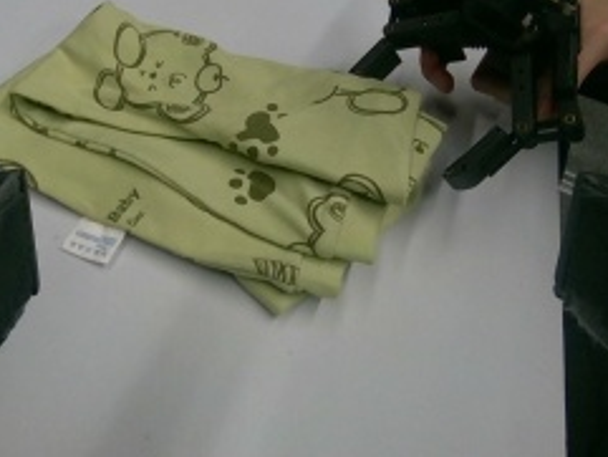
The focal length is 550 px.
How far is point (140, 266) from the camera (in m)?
0.27
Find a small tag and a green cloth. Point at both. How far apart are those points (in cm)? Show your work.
Small tag: at (92, 241), depth ≈ 27.0 cm
Green cloth: at (245, 157), depth ≈ 31.5 cm
Gap across the image ≈ 8.6 cm
Depth gap = 31.5 − 27.0 = 4.5 cm
Distance = √(gap across the image² + depth gap²) = √(8.6² + 4.5²) = 9.7 cm
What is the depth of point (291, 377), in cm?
24.5
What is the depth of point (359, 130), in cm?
30.5
